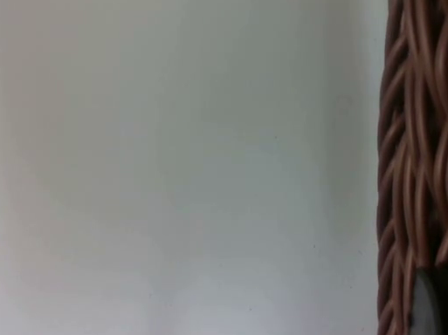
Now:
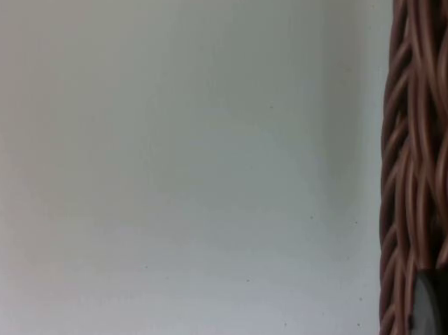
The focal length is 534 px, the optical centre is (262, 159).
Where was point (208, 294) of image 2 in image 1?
[209, 317]
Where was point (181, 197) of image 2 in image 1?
[183, 220]
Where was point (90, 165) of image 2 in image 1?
[94, 188]
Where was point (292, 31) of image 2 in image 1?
[295, 57]
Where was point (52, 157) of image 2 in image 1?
[57, 180]
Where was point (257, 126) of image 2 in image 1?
[259, 150]
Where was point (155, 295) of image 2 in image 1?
[156, 318]
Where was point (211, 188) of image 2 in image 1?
[213, 211]
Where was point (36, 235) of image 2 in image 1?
[39, 258]
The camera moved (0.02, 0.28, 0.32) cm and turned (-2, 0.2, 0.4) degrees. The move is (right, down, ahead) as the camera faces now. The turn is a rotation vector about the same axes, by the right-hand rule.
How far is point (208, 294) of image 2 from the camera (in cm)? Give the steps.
Match in image 1: (209, 317)
Lens distortion: small
With the camera's turn undone = (209, 317) rotated by (2, -0.2, -0.4) degrees = (209, 297)
Disparity in y = 297 − 294 = 3 px, too small to triangulate
Depth by eye ≈ 31.4 cm
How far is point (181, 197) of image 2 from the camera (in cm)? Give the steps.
Match in image 1: (183, 220)
Lens distortion: small
With the camera's turn undone = (183, 220) rotated by (2, -0.2, -0.4) degrees = (182, 202)
Disparity in y = 202 − 197 = 5 px, too small to triangulate
Depth by eye ≈ 30.1 cm
